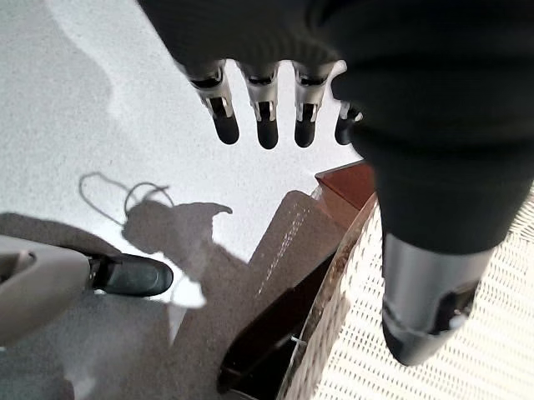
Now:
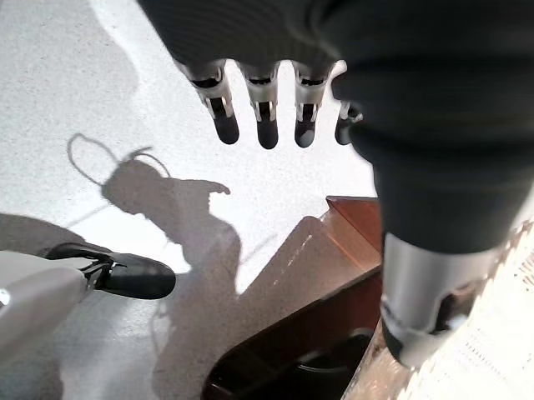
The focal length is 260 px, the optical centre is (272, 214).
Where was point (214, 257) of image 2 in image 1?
[211, 245]
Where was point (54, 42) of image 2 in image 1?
[23, 56]
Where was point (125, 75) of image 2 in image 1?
[96, 78]
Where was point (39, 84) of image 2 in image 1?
[13, 98]
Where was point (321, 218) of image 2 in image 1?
[312, 195]
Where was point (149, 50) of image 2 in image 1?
[117, 52]
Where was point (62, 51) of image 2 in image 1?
[32, 63]
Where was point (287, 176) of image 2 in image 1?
[271, 158]
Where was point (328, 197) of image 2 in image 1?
[317, 175]
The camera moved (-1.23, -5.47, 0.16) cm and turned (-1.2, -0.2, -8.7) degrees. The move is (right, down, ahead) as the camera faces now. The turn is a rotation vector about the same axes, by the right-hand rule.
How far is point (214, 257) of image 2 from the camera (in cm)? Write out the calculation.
Match in image 1: (211, 245)
Lens distortion: small
Without the rotation = (211, 245) rotated by (1.2, 0.2, 8.7) degrees = (209, 230)
Parallax in y = 230 - 257 = -27 px
Pixels from centre = 230 - 214 = 16 px
Depth = (focal length * move down - pixels from centre * move ahead) / parallax = (260 * (-5.47) - 16 * 0.16) / (-27) = (-1422.2 - 2.56) / (-27) = -1424.76 / (-27) = 52.8 cm
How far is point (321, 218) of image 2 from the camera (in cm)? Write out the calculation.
Match in image 1: (312, 195)
Lens distortion: small
Without the rotation = (312, 195) rotated by (1.2, 0.2, 8.7) degrees = (316, 196)
Parallax in y = 196 - 218 = -22 px
Pixels from centre = 196 - 214 = -18 px
Depth = (focal length * move down - pixels from centre * move ahead) / parallax = (260 * (-5.47) - (-18) * 0.16) / (-22) = (-1422.2 - (-2.88)) / (-22) = -1419.32 / (-22) = 64.5 cm
